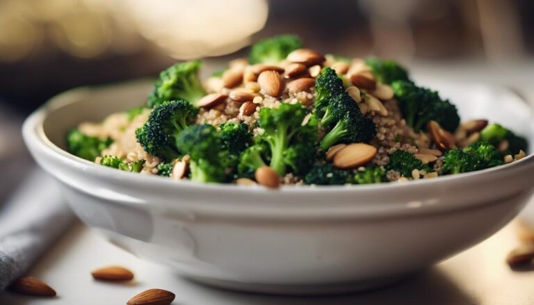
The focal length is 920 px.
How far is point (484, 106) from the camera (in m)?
0.527
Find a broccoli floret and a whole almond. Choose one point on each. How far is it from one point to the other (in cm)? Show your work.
Broccoli floret: at (424, 107), depth ≈ 47.0 cm
Whole almond: at (31, 287), depth ≈ 43.1 cm
Difference across the image ≈ 20.9 cm
Depth difference = 47.0 − 43.1 = 3.9 cm
Distance = √(difference across the image² + depth difference²) = √(20.9² + 3.9²) = 21.3 cm
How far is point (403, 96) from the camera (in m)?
0.464
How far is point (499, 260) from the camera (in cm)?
46.2
